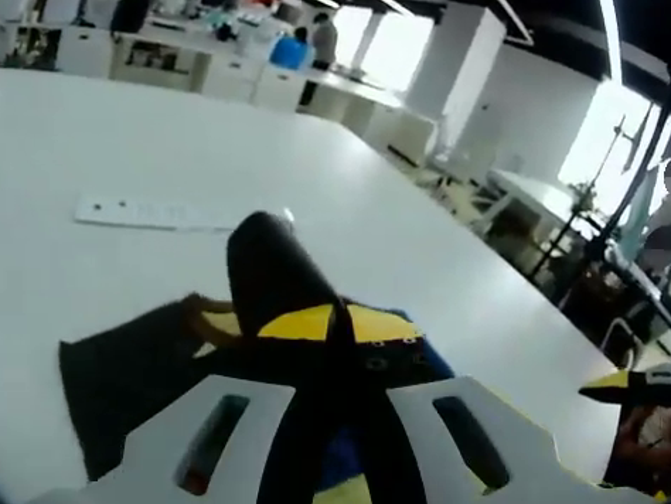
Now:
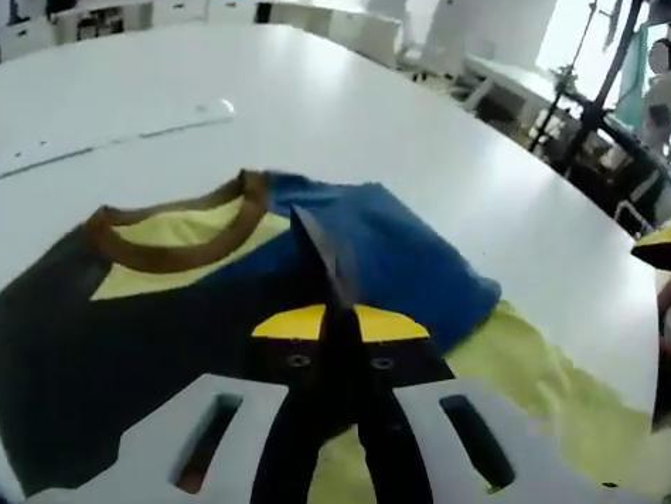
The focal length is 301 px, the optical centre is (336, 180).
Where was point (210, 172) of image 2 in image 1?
hidden
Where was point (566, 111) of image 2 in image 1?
[578, 232]
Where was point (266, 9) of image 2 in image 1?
[312, 88]
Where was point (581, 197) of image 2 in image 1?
[567, 325]
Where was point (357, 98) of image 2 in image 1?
[392, 222]
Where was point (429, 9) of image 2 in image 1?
[464, 113]
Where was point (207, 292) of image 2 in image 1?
hidden
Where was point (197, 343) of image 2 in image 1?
hidden
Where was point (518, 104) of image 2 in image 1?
[534, 219]
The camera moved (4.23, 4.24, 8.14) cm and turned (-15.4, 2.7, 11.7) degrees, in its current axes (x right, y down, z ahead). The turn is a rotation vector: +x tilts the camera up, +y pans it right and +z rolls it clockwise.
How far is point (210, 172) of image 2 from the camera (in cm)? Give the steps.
Match in image 1: hidden, so can't triangulate
Depth ≈ 24.2 cm
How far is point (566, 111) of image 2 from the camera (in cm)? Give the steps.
Match in image 1: (578, 232)
Lens distortion: too large to triangulate
Depth ≈ 131.9 cm
